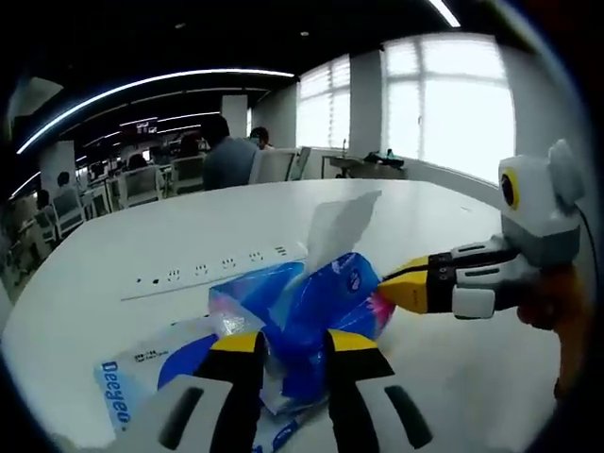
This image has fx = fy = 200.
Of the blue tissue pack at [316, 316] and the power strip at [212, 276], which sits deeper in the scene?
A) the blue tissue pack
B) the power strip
B
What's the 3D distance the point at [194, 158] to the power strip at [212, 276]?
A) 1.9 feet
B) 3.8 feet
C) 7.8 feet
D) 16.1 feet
C
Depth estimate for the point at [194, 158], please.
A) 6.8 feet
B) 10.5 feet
A
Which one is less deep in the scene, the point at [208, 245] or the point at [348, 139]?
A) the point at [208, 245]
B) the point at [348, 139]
A
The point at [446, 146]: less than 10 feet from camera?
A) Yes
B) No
A
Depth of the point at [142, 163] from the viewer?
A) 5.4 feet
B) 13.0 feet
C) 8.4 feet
A
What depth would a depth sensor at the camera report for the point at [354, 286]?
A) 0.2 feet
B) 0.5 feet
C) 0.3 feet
B
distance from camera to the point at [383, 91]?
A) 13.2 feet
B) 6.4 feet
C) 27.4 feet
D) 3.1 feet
B
